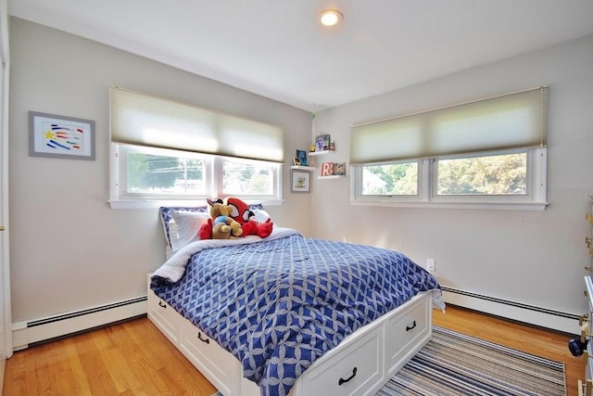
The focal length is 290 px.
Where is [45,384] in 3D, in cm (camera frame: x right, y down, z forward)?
(-141, 105, 160)

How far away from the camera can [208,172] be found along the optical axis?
294 centimetres

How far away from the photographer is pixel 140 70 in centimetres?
245

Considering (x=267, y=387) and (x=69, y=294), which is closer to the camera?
(x=267, y=387)

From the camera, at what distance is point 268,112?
3459 millimetres

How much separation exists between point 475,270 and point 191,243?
2.54 metres

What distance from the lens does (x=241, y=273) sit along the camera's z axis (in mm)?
1585

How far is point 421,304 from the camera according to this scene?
2.00m

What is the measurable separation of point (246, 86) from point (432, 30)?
188 cm

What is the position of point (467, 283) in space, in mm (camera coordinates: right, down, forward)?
(1612, 804, 2691)

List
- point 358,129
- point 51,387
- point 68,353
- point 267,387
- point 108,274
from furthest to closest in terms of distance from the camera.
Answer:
1. point 358,129
2. point 108,274
3. point 68,353
4. point 51,387
5. point 267,387

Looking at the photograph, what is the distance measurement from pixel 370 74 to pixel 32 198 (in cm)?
296

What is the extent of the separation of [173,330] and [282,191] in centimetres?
202

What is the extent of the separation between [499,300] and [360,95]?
8.24 feet

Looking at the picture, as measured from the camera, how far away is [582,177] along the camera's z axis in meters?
2.16

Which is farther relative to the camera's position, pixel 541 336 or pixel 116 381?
pixel 541 336

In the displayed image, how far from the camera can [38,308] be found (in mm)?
2014

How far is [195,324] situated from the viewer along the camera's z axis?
1646 mm

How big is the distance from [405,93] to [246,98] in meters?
1.77

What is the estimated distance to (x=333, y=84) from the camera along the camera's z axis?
3082mm

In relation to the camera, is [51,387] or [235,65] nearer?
[51,387]

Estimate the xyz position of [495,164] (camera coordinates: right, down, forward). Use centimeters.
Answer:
(180, -30, 259)

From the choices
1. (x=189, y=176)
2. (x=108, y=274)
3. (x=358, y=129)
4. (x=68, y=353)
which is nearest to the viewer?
(x=68, y=353)
